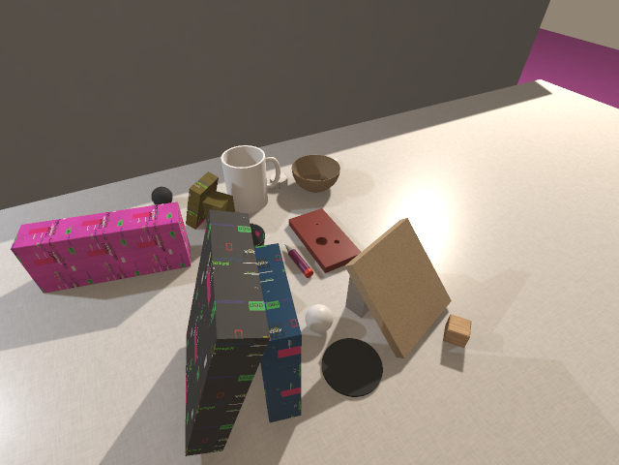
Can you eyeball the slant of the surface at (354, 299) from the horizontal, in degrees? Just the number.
90
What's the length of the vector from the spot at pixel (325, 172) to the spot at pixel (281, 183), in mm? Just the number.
111
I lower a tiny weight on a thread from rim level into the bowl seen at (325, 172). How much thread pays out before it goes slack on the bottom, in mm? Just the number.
42
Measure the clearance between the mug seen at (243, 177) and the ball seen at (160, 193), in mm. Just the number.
115
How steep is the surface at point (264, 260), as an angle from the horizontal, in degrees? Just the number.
0
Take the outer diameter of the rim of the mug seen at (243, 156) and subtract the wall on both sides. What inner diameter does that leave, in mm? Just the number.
79
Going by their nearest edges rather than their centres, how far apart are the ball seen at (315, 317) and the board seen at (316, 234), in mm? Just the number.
90
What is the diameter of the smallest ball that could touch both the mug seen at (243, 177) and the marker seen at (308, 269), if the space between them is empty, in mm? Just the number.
126
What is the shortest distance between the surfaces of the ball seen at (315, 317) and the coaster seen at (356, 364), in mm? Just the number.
19
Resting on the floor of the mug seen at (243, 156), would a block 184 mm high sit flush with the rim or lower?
no
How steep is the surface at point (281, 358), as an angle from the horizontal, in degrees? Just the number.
90
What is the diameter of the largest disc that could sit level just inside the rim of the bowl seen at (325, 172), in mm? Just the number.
106
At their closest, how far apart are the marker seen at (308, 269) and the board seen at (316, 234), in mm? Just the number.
21
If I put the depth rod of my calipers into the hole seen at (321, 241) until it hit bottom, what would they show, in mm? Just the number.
9
